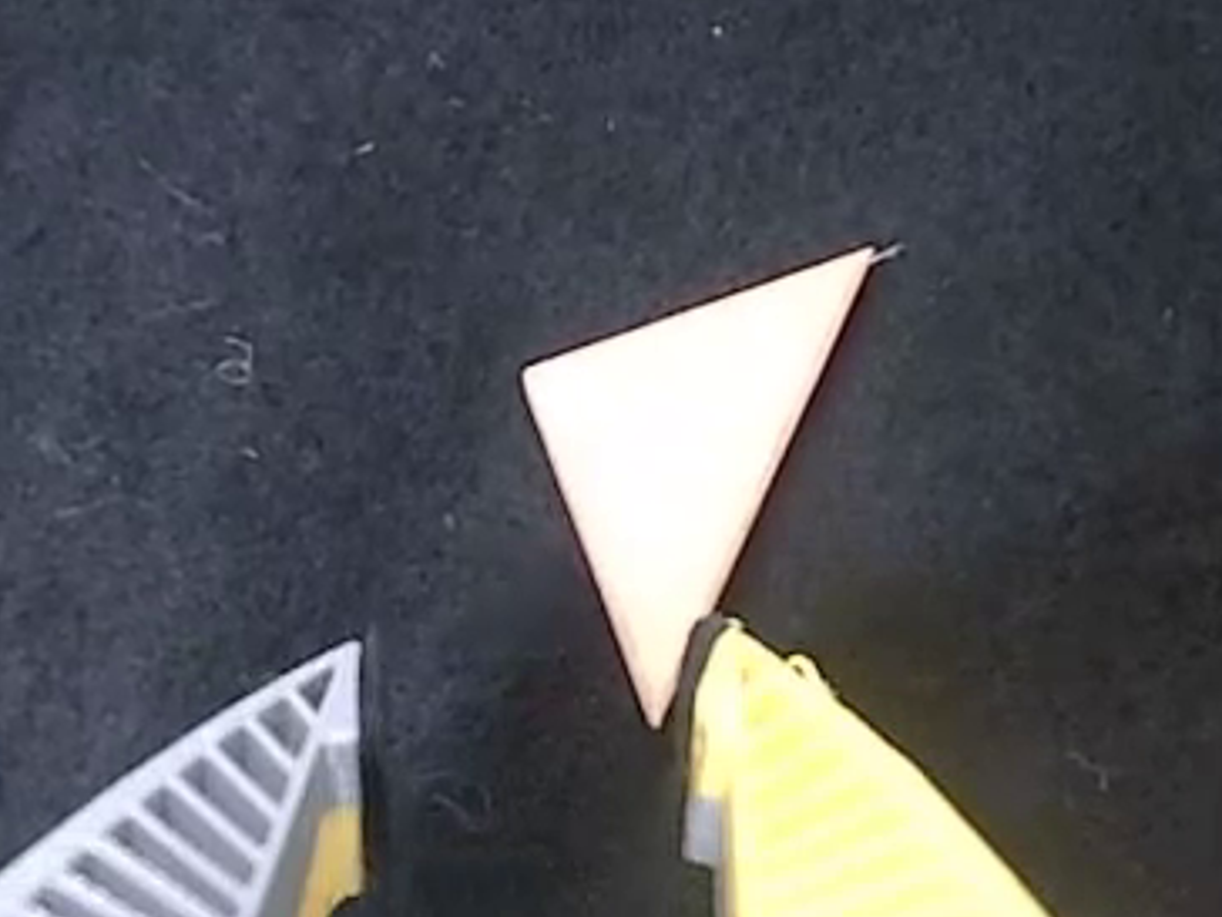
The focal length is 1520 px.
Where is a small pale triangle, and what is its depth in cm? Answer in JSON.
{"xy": [689, 455], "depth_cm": 15.0}
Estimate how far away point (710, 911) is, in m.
0.146
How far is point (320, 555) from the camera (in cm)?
15.0
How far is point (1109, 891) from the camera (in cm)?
14.8
